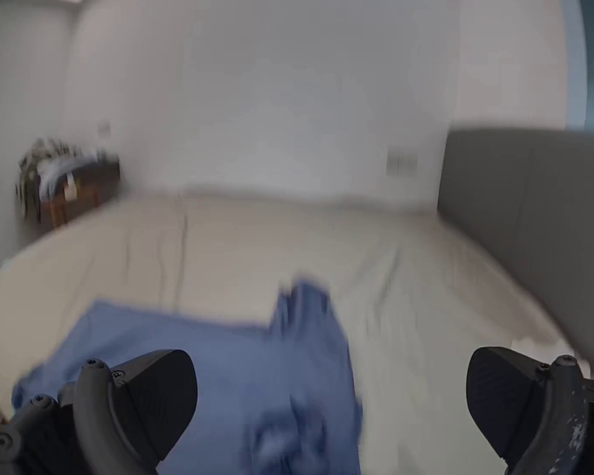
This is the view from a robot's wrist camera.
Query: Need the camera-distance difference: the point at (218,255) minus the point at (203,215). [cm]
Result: My estimate is -35.5 centimetres.
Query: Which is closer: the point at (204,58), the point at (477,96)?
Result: Looks like the point at (477,96).
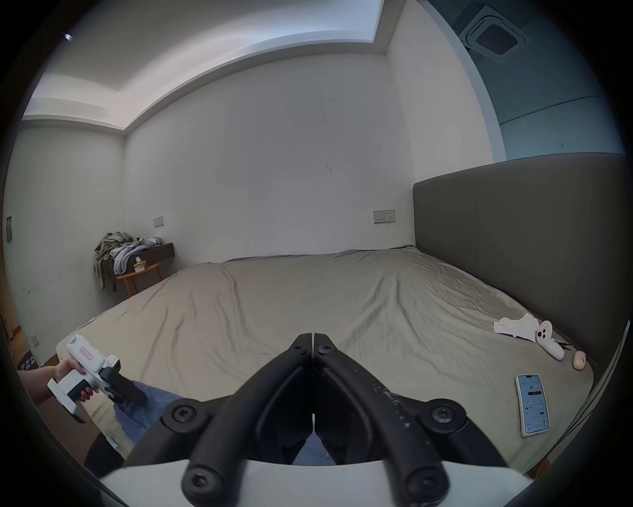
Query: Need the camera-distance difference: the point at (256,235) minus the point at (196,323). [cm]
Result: My estimate is 92.3 centimetres.
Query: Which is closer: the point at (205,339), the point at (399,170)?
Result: Looks like the point at (205,339).
